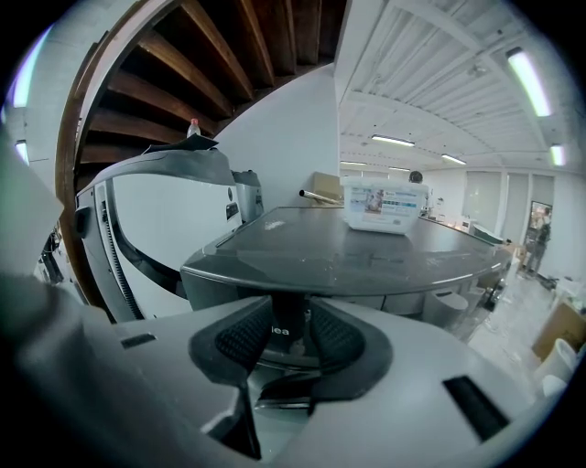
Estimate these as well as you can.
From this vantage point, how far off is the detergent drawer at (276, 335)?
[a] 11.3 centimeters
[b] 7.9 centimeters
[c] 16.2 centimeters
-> [a] 11.3 centimeters
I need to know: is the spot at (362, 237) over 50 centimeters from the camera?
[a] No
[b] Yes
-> [a] No
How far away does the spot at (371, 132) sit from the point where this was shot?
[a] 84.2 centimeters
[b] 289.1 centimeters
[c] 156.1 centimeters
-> [b] 289.1 centimeters
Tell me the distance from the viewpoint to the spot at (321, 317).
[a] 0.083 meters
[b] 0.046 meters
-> [a] 0.083 meters
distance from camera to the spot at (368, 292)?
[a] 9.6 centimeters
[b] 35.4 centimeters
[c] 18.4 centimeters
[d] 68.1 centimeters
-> [a] 9.6 centimeters
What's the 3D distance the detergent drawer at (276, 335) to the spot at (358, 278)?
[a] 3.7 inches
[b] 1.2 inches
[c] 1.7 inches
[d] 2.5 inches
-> [a] 3.7 inches
